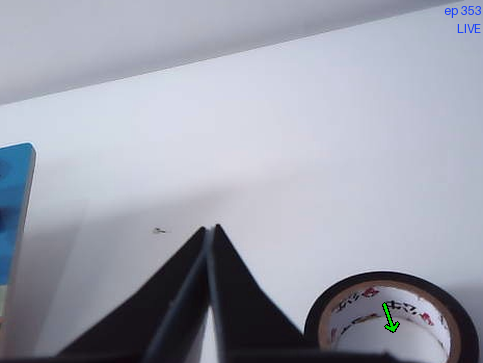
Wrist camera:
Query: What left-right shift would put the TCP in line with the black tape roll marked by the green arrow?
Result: Should be 3.0 inches right.
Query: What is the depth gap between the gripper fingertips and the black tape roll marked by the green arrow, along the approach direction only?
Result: Something like 3.2 inches.
